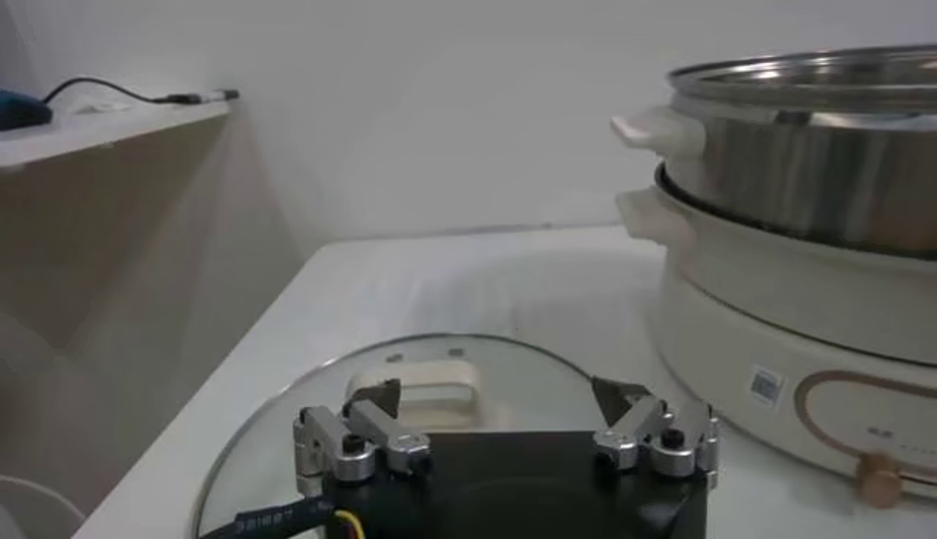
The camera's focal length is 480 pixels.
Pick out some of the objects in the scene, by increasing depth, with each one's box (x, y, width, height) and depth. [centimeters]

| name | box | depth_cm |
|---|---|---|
| stainless steel steamer pot | [612, 45, 325, 214] | 21.5 |
| white electric cooker | [618, 187, 319, 318] | 27.5 |
| glass pot lid | [192, 334, 413, 204] | 38.0 |

